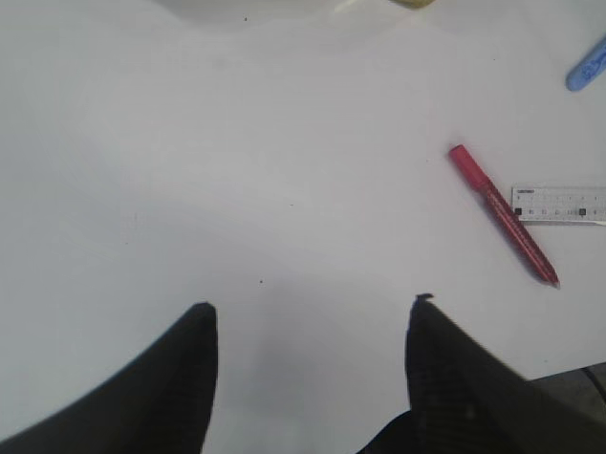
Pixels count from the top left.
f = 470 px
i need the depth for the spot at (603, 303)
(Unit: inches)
Roughly 14.7in from the viewpoint.
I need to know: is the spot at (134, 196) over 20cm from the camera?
yes
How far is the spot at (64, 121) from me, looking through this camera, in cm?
It's 30.2cm away.
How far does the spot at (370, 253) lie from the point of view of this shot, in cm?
34.0cm, roughly.
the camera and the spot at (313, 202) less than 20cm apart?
no
